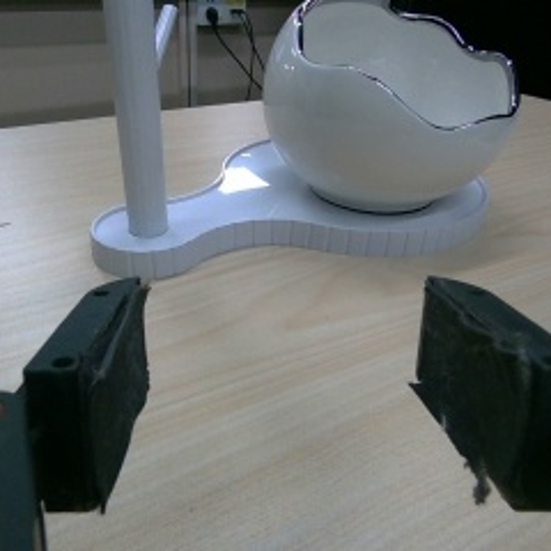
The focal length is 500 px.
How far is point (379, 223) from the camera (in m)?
0.262
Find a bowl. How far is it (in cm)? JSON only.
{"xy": [391, 102], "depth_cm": 21.5}
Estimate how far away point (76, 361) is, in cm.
7.1
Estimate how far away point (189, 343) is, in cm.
19.7
